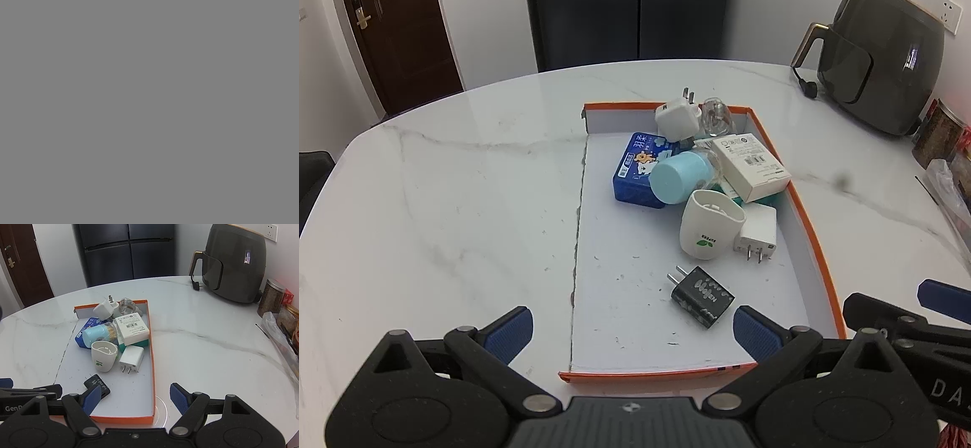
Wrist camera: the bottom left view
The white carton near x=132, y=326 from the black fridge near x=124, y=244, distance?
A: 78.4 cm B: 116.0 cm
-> B
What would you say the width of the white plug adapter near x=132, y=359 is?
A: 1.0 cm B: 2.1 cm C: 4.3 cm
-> C
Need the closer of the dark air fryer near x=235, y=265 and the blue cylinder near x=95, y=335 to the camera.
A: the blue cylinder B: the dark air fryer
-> A
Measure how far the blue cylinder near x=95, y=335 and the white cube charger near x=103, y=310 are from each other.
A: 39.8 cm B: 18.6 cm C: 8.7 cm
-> C
